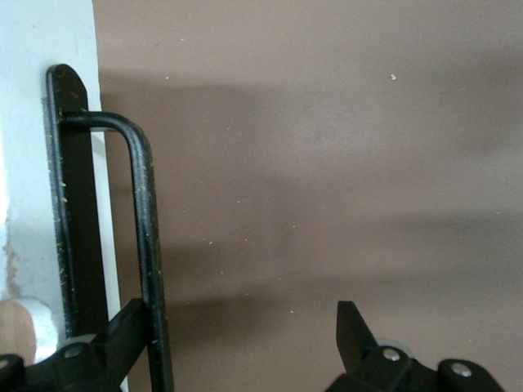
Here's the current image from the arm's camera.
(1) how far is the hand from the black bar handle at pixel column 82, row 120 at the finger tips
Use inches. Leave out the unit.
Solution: 5.0
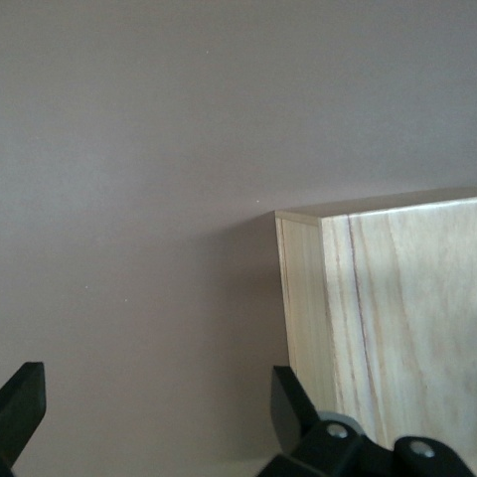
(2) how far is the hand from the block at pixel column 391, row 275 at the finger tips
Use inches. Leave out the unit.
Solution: 12.6
